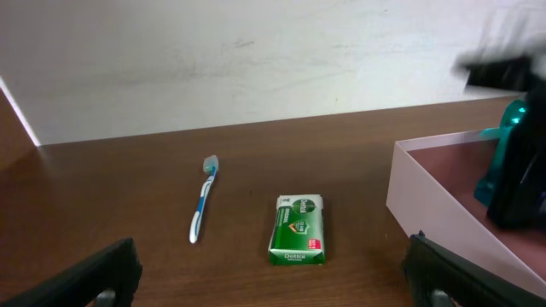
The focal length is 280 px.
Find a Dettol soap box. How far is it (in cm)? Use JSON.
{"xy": [296, 244], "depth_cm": 28.0}
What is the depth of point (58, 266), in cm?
32.2
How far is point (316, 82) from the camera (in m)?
0.59
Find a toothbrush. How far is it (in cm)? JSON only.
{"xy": [211, 166], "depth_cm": 46.0}
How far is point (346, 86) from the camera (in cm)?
59.8
